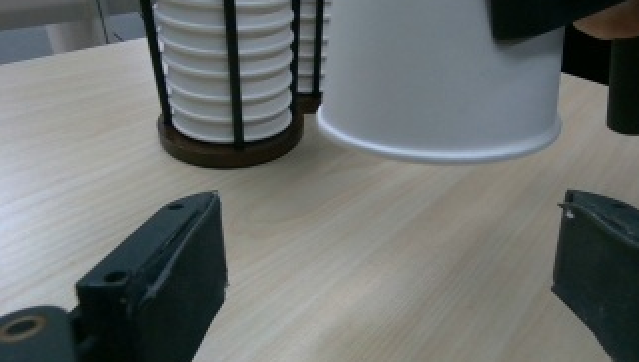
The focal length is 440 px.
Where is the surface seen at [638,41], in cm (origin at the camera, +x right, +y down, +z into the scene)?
(13.0, -5.7, 16.5)

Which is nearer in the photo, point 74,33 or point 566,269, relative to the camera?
point 566,269

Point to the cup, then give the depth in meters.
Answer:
(434, 53), 0.120 meters

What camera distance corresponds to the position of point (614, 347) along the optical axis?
79 mm

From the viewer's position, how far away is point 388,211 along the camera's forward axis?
26.8 centimetres

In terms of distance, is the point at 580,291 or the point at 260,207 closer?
the point at 580,291

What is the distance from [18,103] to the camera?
0.37 metres

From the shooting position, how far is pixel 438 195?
0.928 feet

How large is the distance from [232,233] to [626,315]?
7.93 inches

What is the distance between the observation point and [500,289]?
0.22 meters

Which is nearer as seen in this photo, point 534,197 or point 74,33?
point 534,197

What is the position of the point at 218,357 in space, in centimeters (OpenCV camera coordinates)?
(-4.2, 7.4, 18.5)

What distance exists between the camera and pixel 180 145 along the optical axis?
11.77 inches

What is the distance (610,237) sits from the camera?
0.08 meters

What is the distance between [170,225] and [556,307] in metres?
0.20

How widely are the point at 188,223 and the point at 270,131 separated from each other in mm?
227

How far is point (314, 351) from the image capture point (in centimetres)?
18.8
